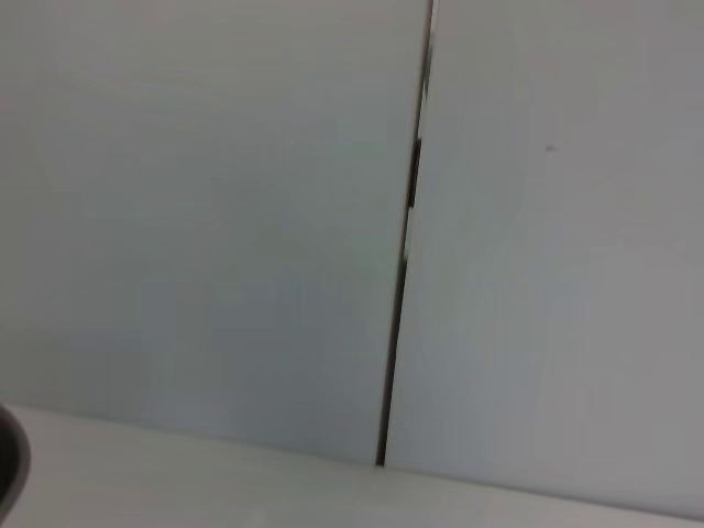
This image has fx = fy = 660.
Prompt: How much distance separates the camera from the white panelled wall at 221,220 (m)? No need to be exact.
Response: 0.42

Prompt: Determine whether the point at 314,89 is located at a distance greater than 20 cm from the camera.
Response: yes

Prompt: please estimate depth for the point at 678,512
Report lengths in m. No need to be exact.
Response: 0.39

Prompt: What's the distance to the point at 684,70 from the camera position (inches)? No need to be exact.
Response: 14

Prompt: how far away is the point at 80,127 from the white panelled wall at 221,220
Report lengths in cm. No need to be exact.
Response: 11

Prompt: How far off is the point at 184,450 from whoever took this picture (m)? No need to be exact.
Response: 0.42

